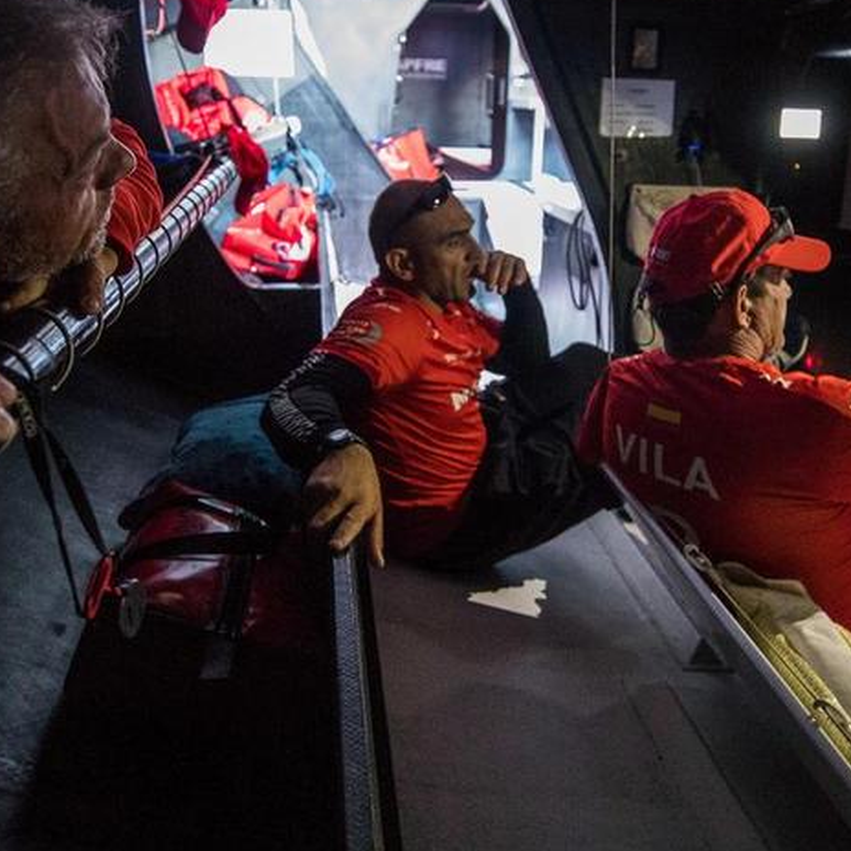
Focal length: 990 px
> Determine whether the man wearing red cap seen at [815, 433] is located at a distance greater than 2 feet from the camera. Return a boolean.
true
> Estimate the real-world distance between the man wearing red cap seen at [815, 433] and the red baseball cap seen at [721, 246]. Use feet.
0.9 feet
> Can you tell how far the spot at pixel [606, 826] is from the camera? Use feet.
3.1 feet
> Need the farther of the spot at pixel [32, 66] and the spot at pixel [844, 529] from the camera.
the spot at pixel [844, 529]
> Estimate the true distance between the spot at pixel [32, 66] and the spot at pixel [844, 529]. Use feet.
3.4 feet
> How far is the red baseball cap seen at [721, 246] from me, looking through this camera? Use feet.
4.2 feet
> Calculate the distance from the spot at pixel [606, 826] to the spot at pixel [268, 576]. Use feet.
1.8 feet
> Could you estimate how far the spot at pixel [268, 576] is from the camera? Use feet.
4.2 feet
